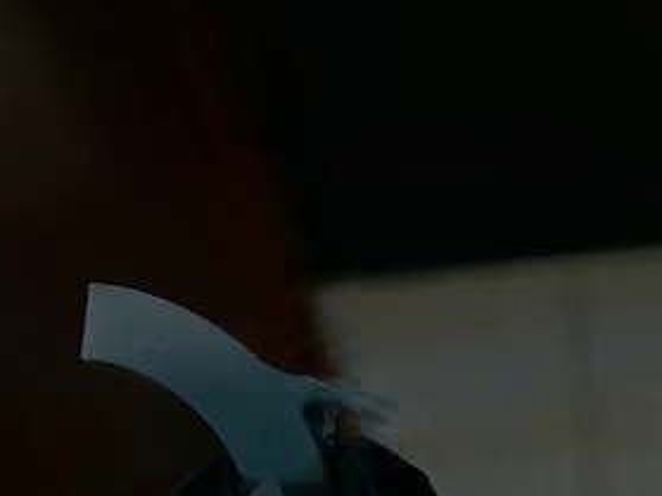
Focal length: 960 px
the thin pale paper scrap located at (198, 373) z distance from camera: 10 cm
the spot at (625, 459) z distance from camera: 93 cm
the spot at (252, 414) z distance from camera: 10 cm
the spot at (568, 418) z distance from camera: 97 cm
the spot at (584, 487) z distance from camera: 92 cm
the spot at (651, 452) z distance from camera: 94 cm
